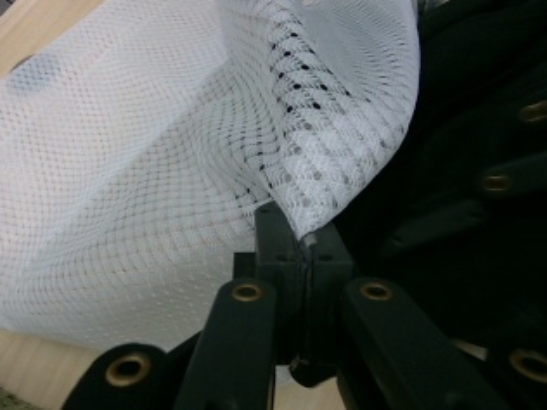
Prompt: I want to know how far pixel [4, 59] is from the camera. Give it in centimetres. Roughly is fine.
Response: approx. 34 cm

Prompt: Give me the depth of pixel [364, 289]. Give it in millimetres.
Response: approx. 70 mm

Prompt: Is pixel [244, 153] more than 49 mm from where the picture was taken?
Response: yes

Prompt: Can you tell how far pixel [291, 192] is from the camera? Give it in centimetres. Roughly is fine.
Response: approx. 9 cm

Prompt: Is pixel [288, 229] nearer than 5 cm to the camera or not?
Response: no

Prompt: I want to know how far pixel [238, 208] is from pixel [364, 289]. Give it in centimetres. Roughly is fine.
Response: approx. 6 cm

